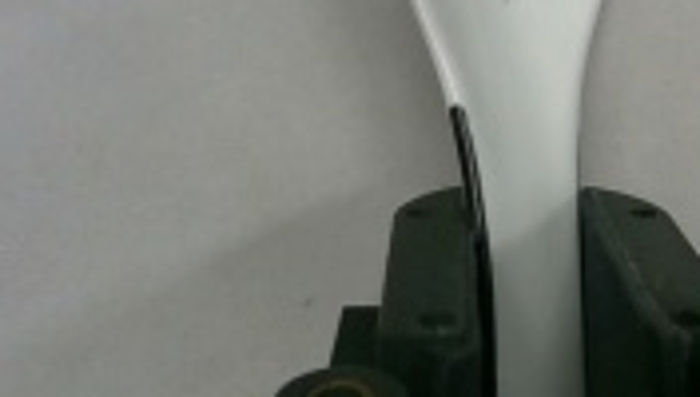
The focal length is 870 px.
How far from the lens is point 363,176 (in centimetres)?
11.6

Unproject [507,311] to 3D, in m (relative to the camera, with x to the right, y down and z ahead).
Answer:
(0.017, 0.012, 0.091)

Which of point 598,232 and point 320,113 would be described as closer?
point 598,232

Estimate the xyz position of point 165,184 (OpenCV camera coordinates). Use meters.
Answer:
(-0.024, -0.002, 0.117)

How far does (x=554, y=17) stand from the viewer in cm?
10.1

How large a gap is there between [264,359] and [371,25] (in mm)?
47

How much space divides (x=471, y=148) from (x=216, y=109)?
0.04 metres

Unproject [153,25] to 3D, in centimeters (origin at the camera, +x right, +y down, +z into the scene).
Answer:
(-2.6, -2.3, 12.1)

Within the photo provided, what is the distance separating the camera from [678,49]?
0.12 m

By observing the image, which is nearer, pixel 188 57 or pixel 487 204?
pixel 487 204

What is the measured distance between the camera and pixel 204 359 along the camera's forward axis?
112 mm

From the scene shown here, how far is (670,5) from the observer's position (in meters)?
0.12

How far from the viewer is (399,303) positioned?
0.07 metres

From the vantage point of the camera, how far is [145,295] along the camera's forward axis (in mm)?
114

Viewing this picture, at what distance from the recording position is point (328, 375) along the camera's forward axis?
0.228ft

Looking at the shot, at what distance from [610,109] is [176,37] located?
60 mm

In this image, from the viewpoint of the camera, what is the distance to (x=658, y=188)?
0.11m

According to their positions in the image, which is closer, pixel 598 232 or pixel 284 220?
pixel 598 232

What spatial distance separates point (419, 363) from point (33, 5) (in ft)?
0.27

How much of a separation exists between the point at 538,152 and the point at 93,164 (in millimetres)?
59

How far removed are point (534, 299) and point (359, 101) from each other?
4.0cm
